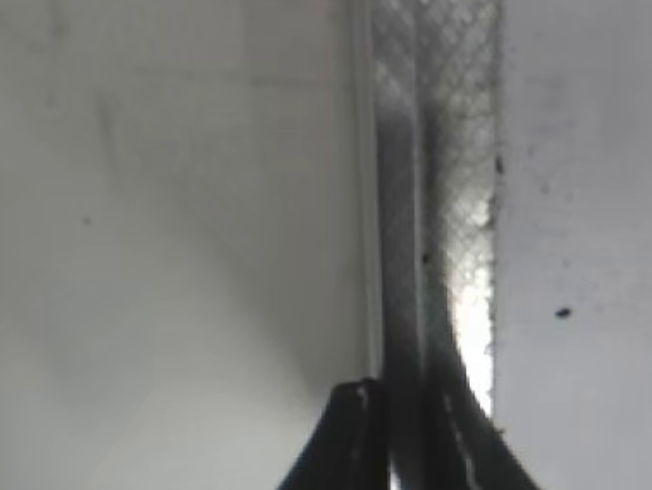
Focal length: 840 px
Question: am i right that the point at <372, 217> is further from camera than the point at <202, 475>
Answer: No

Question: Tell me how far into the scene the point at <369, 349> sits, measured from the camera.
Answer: 0.121 m

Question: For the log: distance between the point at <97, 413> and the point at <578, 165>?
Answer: 0.076 m

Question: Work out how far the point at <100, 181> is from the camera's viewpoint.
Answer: 0.112 m

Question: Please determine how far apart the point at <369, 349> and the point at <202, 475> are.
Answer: 0.033 m

